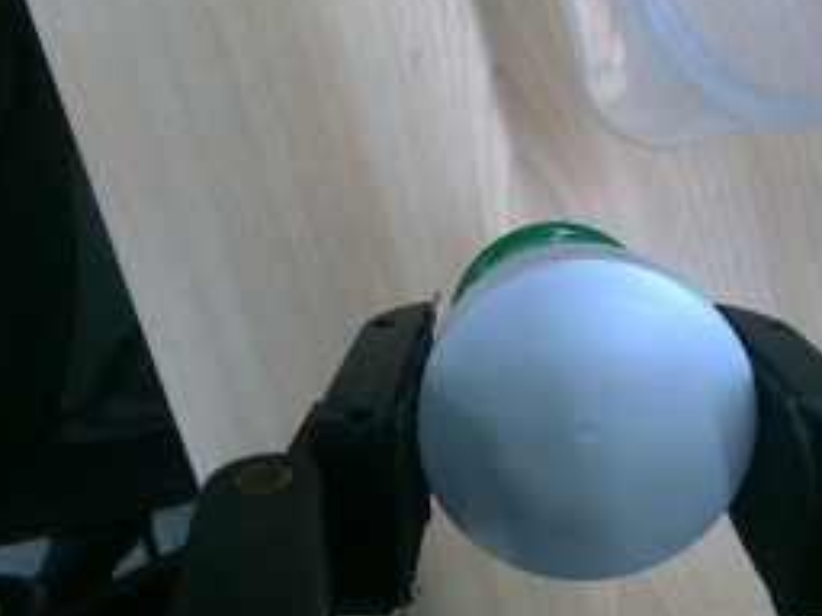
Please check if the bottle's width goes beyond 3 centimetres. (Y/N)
Y

